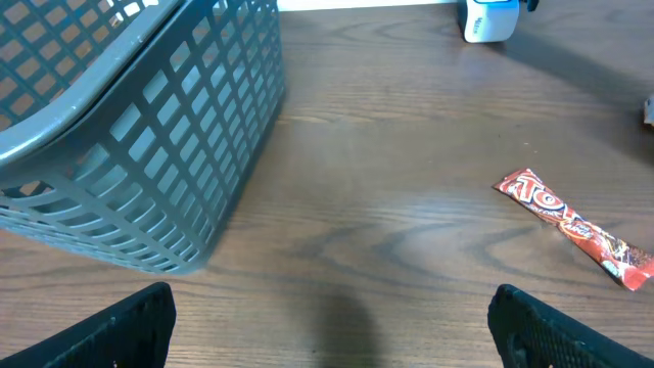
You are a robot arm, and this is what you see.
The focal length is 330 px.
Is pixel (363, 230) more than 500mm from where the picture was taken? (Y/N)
N
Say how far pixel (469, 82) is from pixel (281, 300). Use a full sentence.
The direct distance between pixel (469, 82) and pixel (281, 300) works out to 456mm.
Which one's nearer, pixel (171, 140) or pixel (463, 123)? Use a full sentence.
In the comparison between pixel (171, 140) and pixel (463, 123), the closer to the camera is pixel (171, 140).
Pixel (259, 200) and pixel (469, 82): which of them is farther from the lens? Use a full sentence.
Ranking pixel (259, 200) and pixel (469, 82) by depth, the farther comes out as pixel (469, 82).
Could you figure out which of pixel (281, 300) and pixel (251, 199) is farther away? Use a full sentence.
Checking pixel (281, 300) against pixel (251, 199), the farther from the camera turns out to be pixel (251, 199).
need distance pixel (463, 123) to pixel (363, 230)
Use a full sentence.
distance from pixel (463, 123) to pixel (363, 230) is roughly 239mm
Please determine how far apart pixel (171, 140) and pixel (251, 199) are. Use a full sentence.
Pixel (251, 199) lies at a distance from pixel (171, 140) of about 193mm.
